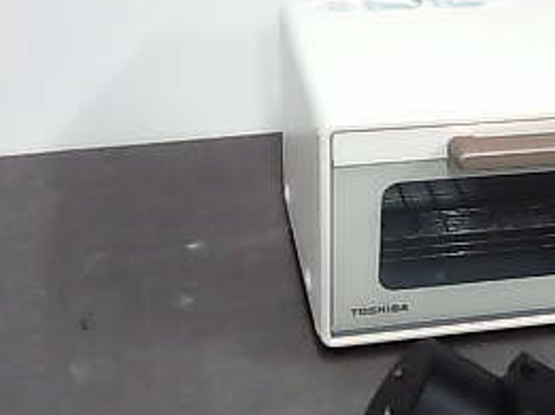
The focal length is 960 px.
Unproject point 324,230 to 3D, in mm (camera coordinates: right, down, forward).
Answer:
(30, 15, 632)

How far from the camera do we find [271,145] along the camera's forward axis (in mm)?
977

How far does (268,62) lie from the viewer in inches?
37.94

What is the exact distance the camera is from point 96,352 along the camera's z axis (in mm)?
722

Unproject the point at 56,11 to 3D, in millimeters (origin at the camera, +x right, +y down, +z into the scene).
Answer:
(-191, -171, 909)

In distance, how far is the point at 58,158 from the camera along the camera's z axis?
96.0 centimetres

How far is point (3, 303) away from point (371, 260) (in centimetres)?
30.1

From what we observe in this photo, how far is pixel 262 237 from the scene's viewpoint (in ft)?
2.760

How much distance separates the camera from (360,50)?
671mm

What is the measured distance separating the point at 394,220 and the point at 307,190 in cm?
7.4

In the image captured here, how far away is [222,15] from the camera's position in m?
0.933

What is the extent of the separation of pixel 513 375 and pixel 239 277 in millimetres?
425

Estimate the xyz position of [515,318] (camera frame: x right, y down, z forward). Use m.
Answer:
(0.174, 0.081, 0.690)

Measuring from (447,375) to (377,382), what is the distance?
0.986 ft

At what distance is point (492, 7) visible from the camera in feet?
2.424

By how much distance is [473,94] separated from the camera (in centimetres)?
61.3

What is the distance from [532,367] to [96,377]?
1.282ft
